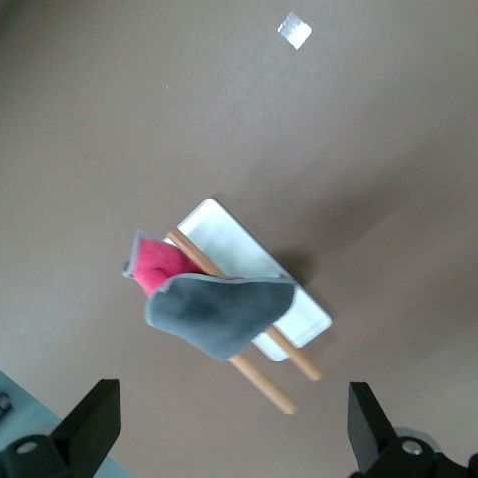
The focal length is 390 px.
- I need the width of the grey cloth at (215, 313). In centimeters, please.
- Somewhere near 8.5 cm.
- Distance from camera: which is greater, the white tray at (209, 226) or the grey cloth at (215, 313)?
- It's the white tray.
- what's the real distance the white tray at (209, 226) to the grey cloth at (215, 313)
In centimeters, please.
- It comes to 15.1 cm.
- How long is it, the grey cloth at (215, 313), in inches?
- close to 5.2 in
